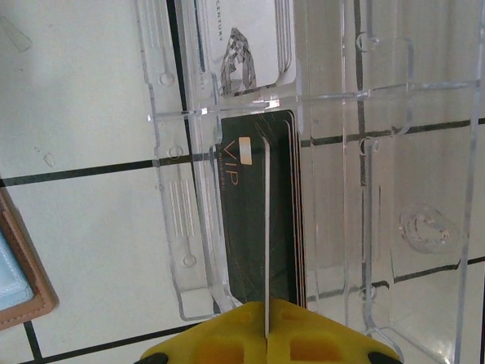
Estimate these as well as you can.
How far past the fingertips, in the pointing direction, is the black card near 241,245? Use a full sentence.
The fingertips would draw level with the black card near 241,245 after a forward move of 5 cm.
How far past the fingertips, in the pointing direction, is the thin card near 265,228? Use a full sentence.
The fingertips would draw level with the thin card near 265,228 after a forward move of 4 cm.
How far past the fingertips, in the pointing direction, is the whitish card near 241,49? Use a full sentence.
The fingertips would draw level with the whitish card near 241,49 after a forward move of 6 cm.
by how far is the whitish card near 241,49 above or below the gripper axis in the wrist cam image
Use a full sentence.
Measured in the wrist cam image, the whitish card near 241,49's vertical distance from the end effector's aim line is 7 cm up.
